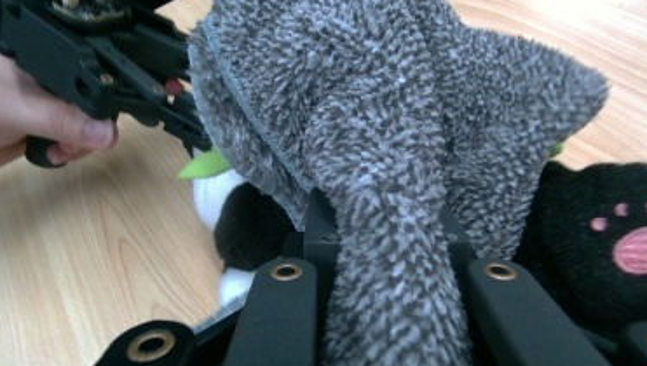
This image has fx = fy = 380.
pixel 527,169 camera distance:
103 mm
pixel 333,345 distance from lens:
66 mm
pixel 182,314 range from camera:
222 mm
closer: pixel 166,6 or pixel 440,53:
pixel 440,53
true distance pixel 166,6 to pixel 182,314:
359 mm
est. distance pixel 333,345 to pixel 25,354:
249 mm
